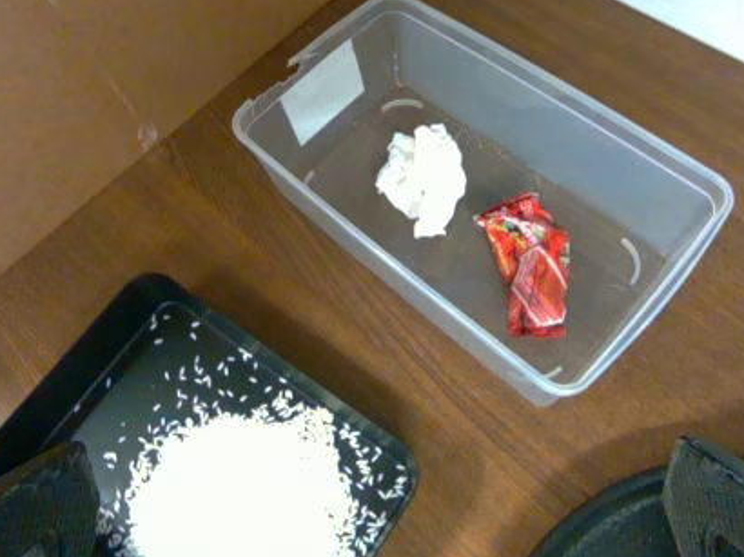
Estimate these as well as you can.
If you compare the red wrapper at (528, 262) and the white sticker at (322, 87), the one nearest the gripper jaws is the red wrapper.
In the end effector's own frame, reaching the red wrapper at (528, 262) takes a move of 104 mm right, 119 mm down and 321 mm forward.
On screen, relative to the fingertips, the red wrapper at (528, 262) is higher.
